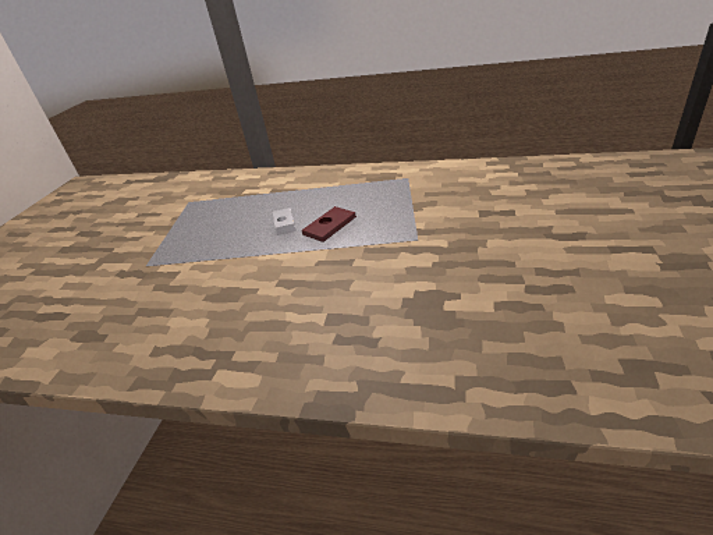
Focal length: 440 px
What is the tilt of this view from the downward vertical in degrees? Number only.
53
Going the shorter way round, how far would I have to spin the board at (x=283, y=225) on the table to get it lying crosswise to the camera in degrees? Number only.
77
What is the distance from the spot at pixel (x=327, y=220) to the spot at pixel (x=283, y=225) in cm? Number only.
8.2
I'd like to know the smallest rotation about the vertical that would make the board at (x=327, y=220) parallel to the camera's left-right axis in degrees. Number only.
52
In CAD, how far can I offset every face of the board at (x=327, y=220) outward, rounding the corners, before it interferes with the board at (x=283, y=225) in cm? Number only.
2.1
